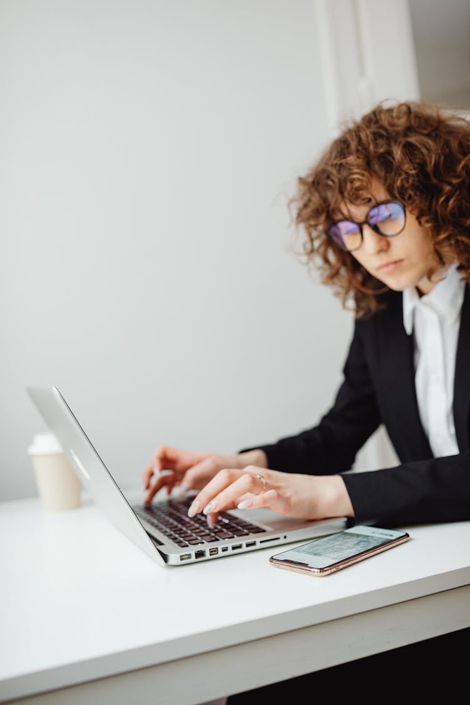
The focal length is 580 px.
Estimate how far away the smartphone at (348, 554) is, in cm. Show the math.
Edges: (269, 560), (409, 536)
True span across the view ≈ 17.7 cm
Span in pixels = √((409 - 269)² + (560 - 536)²) = 142 px
Depth = focal length × true span / span in pixels = 580 × 17.7 / 142 = 72.3 cm
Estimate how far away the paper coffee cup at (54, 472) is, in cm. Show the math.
Edges: (46, 432), (66, 510)
True span across the view ≈ 17.0 cm
Span in pixels = √((66 - 46)² + (510 - 432)²) = 81 px
Depth = focal length × true span / span in pixels = 580 × 17.0 / 81 = 121.7 cm
